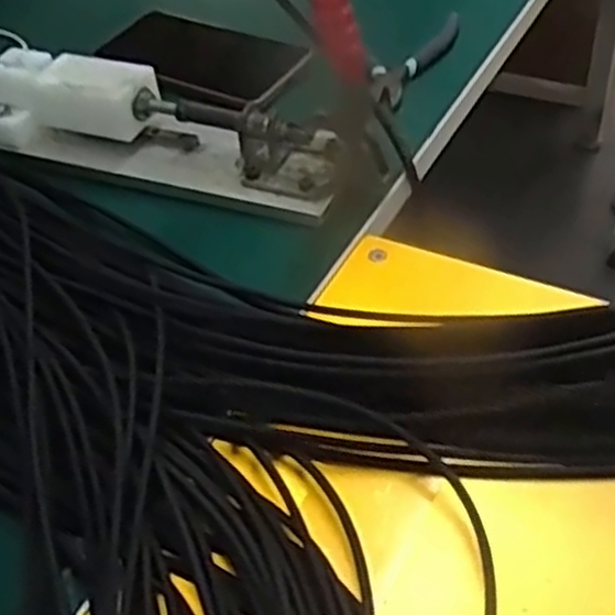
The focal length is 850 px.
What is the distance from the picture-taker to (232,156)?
522 mm

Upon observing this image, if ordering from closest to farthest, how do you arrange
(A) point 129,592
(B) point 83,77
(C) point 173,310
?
(A) point 129,592 < (C) point 173,310 < (B) point 83,77

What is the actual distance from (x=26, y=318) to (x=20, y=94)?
201 mm

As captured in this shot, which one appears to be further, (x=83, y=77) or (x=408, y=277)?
(x=83, y=77)

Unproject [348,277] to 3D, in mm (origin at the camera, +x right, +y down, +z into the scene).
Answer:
(22, -16, 452)

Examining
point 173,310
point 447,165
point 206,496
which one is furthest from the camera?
point 447,165

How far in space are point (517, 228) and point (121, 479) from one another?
1.463 meters

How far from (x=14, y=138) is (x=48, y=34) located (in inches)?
14.28

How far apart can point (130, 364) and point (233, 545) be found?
10.0 centimetres

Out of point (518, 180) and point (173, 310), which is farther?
point (518, 180)

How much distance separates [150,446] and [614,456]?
194mm

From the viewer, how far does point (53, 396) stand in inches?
15.15

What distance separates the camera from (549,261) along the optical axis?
173.7cm

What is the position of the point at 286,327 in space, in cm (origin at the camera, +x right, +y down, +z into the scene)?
(-1.0, 1.0, 41.3)

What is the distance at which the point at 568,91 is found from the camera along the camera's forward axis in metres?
1.638

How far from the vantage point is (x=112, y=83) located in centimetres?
51.8

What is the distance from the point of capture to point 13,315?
42.4cm

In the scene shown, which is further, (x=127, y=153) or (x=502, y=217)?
(x=502, y=217)

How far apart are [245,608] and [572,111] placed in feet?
5.070

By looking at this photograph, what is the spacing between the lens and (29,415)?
37.8 centimetres

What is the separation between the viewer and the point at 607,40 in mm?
1561

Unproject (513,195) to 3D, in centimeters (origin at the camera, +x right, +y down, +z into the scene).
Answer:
(41.2, -22.5, 168.5)

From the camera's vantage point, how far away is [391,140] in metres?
0.502
